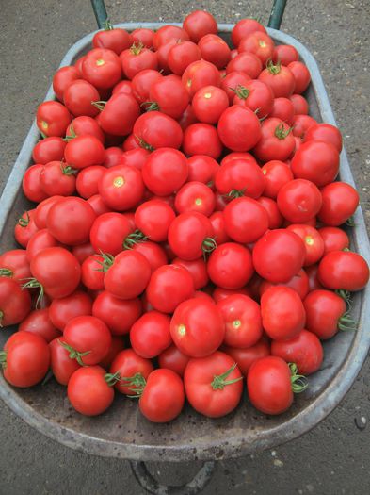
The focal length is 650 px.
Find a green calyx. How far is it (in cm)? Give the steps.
Location: (74, 353)
Edge pixels: (58, 341), (84, 363)
Apparent size = √((84 - 58)² + (363 - 341)²) = 34 px
True size ≈ 4.2 cm
Depth = focal length × true size / apparent size = 650 × 4.2 / 34 = 80.3 cm
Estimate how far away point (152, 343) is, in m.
0.83
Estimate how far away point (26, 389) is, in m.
0.84
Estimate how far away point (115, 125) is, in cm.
99.4
